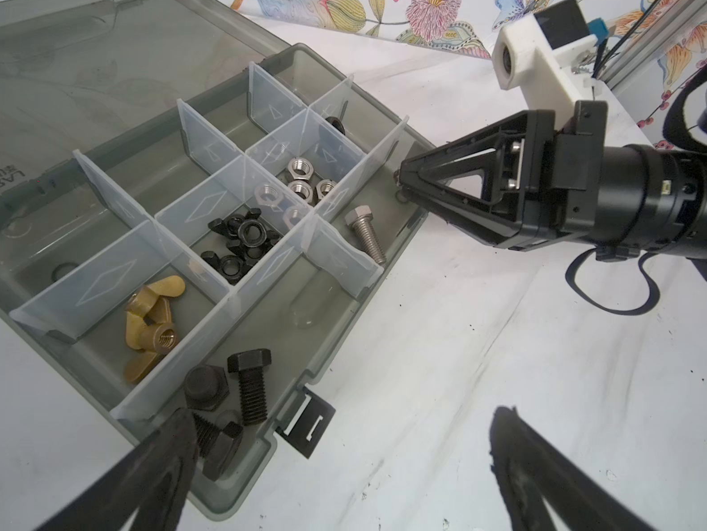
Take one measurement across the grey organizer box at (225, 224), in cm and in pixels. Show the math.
Real size ≈ 29.9 cm
Endpoints: (72, 383), (357, 87)
Apparent size = sqrt((357 - 72)^2 + (383 - 87)^2) = 411 px
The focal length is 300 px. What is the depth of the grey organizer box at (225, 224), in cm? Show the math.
Depth = focal length * real size / apparent size = 300 * 29.9 / 411 = 21.8 cm
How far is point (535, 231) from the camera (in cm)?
17.0
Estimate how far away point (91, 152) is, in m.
0.190
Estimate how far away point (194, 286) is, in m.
0.218
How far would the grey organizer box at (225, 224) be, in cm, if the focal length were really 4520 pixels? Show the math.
Depth = focal length * real size / apparent size = 4520 * 29.9 / 411 = 328.8 cm
